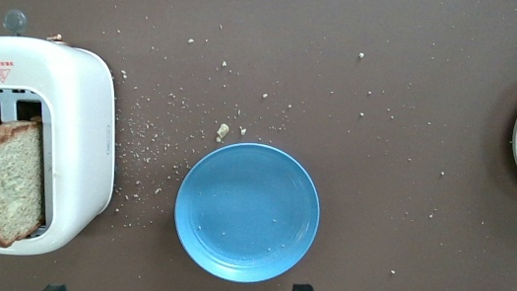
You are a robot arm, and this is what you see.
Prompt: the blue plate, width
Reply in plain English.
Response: The blue plate: about 20cm.

